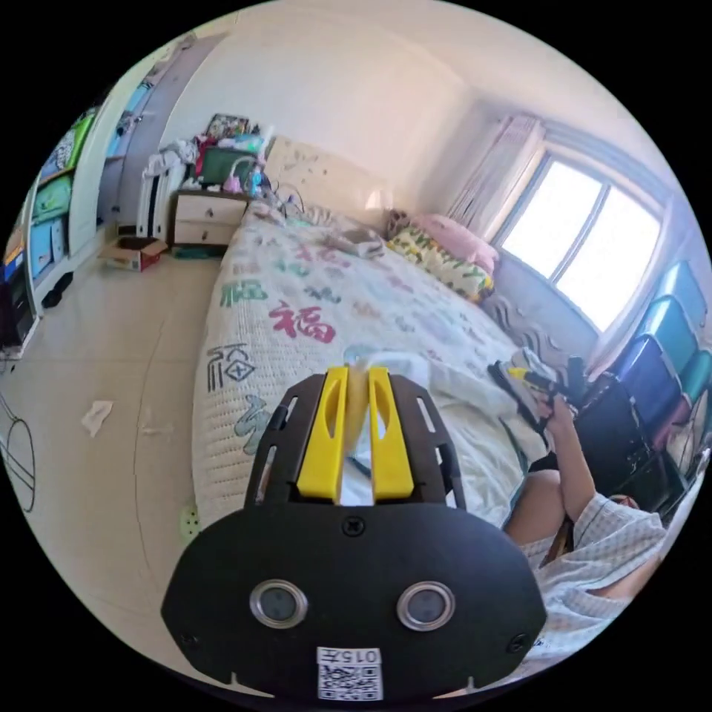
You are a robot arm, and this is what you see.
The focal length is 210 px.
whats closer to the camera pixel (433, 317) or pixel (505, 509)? Looking at pixel (433, 317) and pixel (505, 509), what sits nearer the lens is pixel (505, 509).
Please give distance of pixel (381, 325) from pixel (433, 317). The distance from pixel (381, 325) to pixel (433, 317) is 11.8 inches.
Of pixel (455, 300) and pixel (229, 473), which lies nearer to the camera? Of pixel (455, 300) and pixel (229, 473), the lower depth value goes to pixel (229, 473).
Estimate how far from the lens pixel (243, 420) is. The scene depth at pixel (243, 420) is 7.2 inches.
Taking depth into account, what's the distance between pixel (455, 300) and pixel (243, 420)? The vector from pixel (455, 300) to pixel (243, 420) has a length of 47.3 inches.
